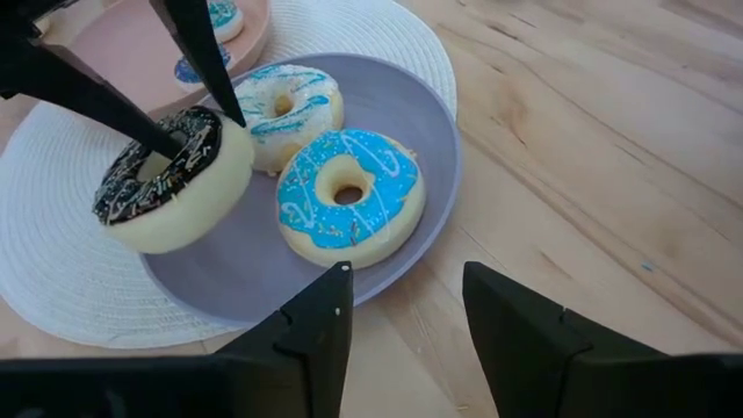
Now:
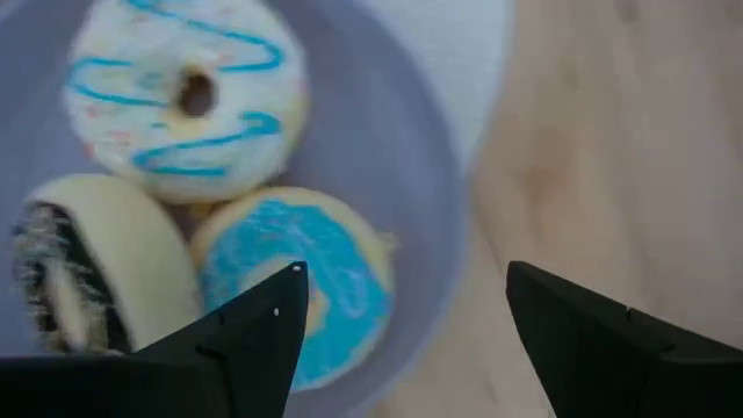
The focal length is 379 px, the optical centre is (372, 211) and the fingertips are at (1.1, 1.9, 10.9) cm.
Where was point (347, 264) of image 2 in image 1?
[382, 148]
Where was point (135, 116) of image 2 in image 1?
[252, 116]
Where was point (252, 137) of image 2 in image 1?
[314, 107]
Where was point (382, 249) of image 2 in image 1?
[405, 149]
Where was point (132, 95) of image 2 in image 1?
[252, 109]
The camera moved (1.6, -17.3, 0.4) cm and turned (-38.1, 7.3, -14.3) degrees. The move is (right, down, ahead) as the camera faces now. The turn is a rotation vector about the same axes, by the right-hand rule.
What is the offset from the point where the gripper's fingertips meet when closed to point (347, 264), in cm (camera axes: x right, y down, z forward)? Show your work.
Match in image 1: (382, 148)
Lens distortion: small
With the camera's turn undone = (382, 148) rotated by (38.1, -7.3, 14.3) degrees = (390, -200)
Disparity in y = -200 - 264 = -464 px
Pixels from centre = -200 - 211 = -411 px
Depth = (focal length · move down - pixels from centre · move ahead) / disparity = (379 · (-17.3) - (-411) · 0.4) / (-464) = (-6556.7 - (-164.4)) / (-464) = -6392.3 / (-464) = 13.8 cm
Right of the camera = (x - centre x) · depth / focal length = (347 - 372) · 13.8 / 379 = -0.9 cm
Down from the camera = (y - centre y) · depth / focal length = (264 - 211) · 13.8 / 379 = 1.9 cm
From the fingertips = (right, down, depth) - fingertips = (-0.9, 1.9, 13.8) - (1.1, 1.9, 10.9) = (-2.0, 0.0, 2.9) cm
If I closed now, would that point be between the fingertips? no
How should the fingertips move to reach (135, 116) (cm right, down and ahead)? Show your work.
Match in image 1: (252, 116)
Lens distortion: small
With the camera's turn undone = (252, 116) rotated by (38.1, -7.3, 14.3) degrees = (189, -370)
Disparity in y = -370 - 116 = -486 px
Pixels from centre = -370 - 211 = -581 px
Depth = (focal length · move down - pixels from centre · move ahead) / disparity = (379 · (-17.3) - (-581) · 0.4) / (-486) = (-6556.7 - (-232.4)) / (-486) = -6324.3 / (-486) = 13.0 cm
Right of the camera = (x - centre x) · depth / focal length = (135 - 372) · 13.0 / 379 = -8.1 cm
Down from the camera = (y - centre y) · depth / focal length = (116 - 211) · 13.0 / 379 = -3.3 cm
From the fingertips = (right, down, depth) - fingertips = (-8.1, -3.3, 13.0) - (1.1, 1.9, 10.9) = (-9.2, -5.2, 2.1) cm
If I closed now, would that point be between the fingertips? no
